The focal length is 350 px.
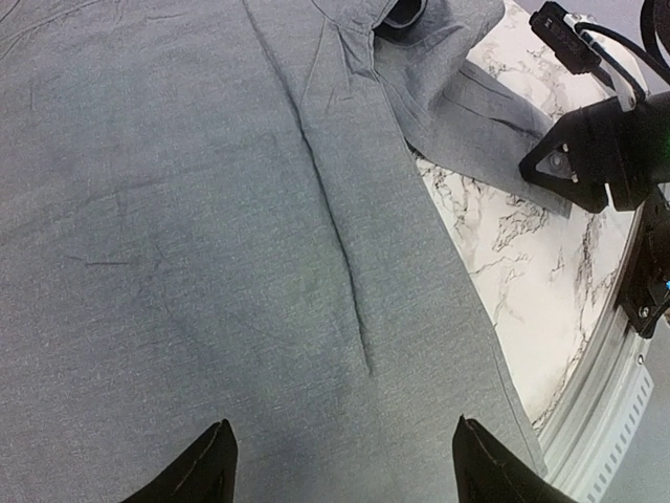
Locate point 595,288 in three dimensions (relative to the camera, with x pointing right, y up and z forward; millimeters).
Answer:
(217, -26, 249)

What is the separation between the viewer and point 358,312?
196 millimetres

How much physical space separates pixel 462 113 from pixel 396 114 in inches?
2.38

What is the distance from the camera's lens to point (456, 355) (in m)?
0.206

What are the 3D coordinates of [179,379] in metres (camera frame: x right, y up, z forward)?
(-0.086, -0.064, 0.167)

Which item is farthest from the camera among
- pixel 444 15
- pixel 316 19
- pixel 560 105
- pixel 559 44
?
pixel 560 105

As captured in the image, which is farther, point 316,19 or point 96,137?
point 316,19

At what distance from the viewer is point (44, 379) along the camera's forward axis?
0.479 feet

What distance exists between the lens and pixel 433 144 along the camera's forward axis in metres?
0.241

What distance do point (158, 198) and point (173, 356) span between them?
3.56 inches

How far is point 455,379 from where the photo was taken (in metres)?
0.202

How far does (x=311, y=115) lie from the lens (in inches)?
8.55

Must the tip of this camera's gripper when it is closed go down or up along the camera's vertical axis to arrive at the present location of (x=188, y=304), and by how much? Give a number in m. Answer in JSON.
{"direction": "up", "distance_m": 0.028}

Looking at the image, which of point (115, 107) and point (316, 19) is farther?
point (316, 19)

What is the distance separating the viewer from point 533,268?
9.30 inches

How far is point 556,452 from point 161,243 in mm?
312

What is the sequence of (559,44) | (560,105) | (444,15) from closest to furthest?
(559,44) → (444,15) → (560,105)

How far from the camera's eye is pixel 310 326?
190 millimetres

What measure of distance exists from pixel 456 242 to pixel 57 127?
29.0 centimetres

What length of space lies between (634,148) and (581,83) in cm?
25.1

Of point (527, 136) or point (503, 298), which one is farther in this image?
point (527, 136)

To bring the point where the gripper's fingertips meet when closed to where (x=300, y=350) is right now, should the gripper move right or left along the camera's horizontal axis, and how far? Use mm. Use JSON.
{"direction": "left", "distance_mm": 23}

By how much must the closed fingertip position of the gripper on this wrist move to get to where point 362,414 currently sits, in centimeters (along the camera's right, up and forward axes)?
(1.1, -3.3, 9.1)

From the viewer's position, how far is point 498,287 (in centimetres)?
22.6

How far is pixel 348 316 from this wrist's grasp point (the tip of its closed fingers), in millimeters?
104

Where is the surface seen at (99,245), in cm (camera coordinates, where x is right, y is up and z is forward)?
(-14.0, 0.7, 17.1)

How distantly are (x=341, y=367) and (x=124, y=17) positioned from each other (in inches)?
12.47
